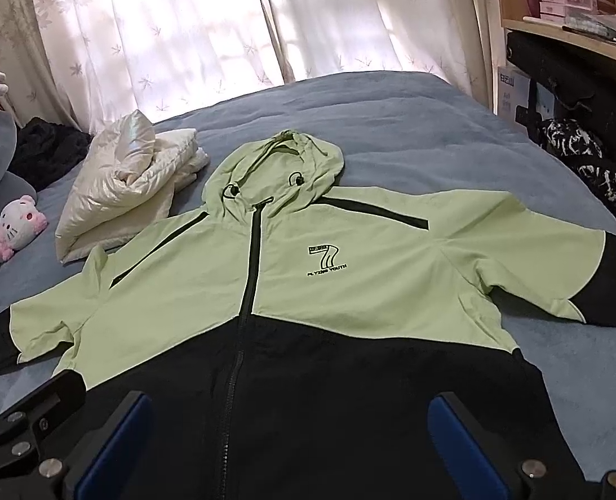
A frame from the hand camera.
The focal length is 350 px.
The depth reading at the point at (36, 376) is 35.9 centimeters.
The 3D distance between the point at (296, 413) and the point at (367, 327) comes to 11.5 centimeters.
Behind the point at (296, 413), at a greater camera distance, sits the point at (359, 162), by 37.1 centimeters.
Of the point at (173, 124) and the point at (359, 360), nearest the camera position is the point at (359, 360).
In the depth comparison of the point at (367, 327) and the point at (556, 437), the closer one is the point at (556, 437).
